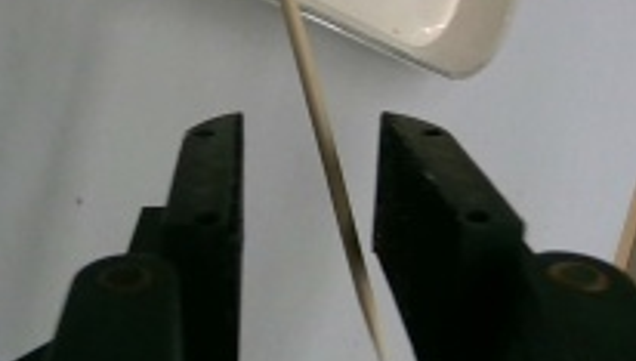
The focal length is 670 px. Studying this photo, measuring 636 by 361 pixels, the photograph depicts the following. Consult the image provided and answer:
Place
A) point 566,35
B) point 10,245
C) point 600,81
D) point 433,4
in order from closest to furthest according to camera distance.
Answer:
1. point 10,245
2. point 433,4
3. point 566,35
4. point 600,81

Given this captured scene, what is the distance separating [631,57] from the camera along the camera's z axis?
36.0 centimetres

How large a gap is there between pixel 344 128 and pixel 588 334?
147 millimetres

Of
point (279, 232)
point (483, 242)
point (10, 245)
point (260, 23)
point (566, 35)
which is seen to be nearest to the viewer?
point (483, 242)

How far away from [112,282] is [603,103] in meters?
0.328

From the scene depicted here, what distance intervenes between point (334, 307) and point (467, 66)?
89 millimetres

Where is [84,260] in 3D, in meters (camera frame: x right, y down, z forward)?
(-0.054, 0.018, 0.152)

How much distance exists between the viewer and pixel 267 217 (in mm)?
193

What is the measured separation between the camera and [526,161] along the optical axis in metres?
0.301

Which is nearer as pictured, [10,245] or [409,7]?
[10,245]

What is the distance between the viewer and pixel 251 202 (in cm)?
18.6

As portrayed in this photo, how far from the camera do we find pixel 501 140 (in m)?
0.282

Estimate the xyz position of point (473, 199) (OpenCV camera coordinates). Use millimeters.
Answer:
(18, 2, 82)

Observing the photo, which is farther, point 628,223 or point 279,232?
point 628,223

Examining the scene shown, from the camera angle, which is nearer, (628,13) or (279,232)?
(279,232)

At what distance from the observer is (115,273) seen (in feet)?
0.226

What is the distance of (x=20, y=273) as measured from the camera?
5.52 inches

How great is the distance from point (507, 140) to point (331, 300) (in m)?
0.110

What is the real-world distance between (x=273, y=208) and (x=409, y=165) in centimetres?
10.4

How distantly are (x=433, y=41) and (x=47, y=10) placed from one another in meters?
0.132

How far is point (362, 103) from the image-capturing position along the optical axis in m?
0.211

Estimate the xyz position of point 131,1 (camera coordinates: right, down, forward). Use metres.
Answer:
(-0.042, -0.040, 0.144)

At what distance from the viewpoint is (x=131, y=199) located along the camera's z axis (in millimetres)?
157
